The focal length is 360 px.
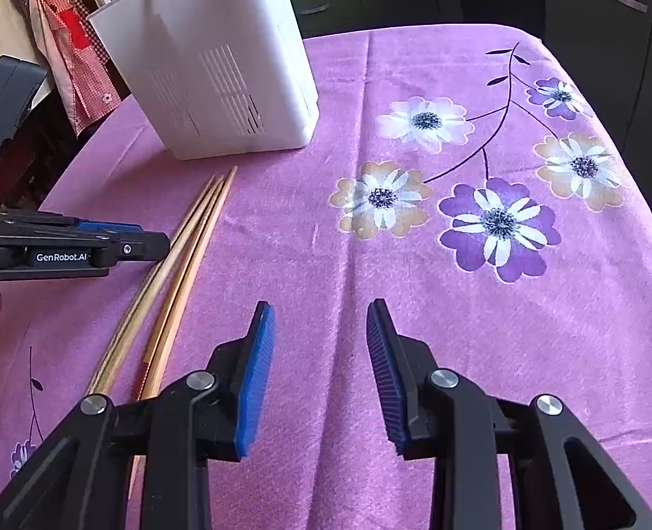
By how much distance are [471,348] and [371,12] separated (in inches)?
70.51

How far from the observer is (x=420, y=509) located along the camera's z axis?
0.119 m

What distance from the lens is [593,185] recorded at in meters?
0.179

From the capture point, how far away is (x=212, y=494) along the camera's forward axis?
5.44 inches

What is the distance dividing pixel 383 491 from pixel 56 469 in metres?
0.123

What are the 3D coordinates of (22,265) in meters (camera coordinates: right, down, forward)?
(-0.136, 0.005, 0.118)

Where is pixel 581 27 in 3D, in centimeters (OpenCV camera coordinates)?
(64.1, -55.4, 55.8)

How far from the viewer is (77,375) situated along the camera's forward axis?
191mm

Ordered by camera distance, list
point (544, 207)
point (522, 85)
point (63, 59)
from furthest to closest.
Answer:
1. point (63, 59)
2. point (522, 85)
3. point (544, 207)

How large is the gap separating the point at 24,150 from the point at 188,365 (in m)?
1.877

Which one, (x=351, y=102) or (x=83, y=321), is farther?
(x=351, y=102)

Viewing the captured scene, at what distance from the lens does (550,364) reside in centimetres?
13.6

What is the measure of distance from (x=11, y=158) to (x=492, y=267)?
1.947 meters

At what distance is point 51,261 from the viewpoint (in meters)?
0.129

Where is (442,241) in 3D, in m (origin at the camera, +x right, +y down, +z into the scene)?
(0.063, -0.012, 0.187)

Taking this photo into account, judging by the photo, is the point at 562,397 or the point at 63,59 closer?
the point at 562,397

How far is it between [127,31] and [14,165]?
68.03 inches

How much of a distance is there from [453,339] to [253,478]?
113mm

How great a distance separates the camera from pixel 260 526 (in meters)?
0.126

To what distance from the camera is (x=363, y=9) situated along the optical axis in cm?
139.9

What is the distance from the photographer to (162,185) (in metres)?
0.282

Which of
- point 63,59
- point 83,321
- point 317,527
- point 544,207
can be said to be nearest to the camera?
point 317,527

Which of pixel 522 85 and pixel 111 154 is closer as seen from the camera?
pixel 522 85
